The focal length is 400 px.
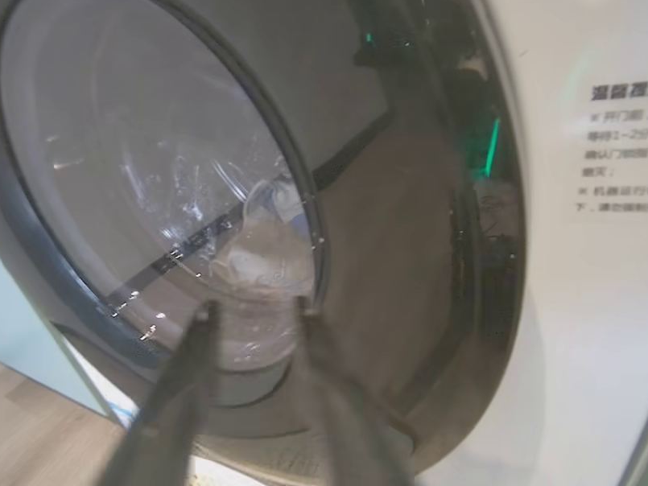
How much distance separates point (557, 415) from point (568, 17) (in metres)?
0.181

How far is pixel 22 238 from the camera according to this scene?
345 mm

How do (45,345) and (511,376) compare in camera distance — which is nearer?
(511,376)

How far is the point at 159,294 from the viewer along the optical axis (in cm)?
36.7

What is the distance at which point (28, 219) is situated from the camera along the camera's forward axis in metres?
0.339

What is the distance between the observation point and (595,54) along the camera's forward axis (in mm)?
132

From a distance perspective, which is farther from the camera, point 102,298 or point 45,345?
point 45,345

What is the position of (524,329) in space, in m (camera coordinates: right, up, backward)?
(0.091, -0.040, -0.194)

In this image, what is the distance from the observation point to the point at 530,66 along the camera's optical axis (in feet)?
0.461

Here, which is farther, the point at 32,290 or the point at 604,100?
the point at 32,290

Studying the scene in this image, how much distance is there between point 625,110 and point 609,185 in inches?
1.00

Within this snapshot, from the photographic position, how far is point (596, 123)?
0.142 meters

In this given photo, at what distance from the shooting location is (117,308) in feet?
1.243

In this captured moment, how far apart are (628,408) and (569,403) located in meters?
0.023

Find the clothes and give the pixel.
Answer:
[260, 264]

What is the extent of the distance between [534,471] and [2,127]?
0.447m

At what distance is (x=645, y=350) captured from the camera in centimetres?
17.6

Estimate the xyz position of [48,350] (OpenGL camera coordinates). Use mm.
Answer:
(-442, -174, -566)
